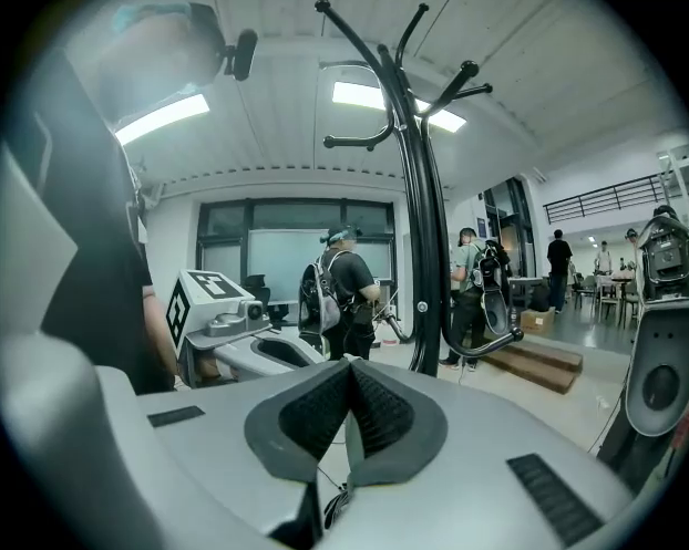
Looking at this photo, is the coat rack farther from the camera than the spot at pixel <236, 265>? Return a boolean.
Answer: false
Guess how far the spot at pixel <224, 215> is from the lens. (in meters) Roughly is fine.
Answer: approximately 2.5 m
